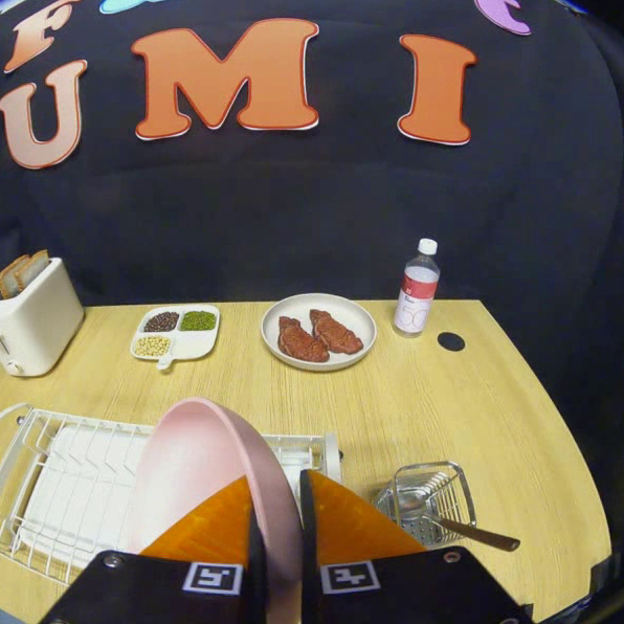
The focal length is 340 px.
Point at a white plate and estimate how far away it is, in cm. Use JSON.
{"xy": [320, 360], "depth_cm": 52.0}
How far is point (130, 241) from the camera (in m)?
0.688
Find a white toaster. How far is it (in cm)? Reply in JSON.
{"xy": [29, 326], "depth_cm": 45.5}
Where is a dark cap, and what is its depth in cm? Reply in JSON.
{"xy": [451, 341], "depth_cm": 56.1}
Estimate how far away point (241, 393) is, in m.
0.490
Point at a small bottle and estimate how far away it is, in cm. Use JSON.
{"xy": [417, 287], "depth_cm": 51.5}
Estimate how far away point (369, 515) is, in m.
0.098
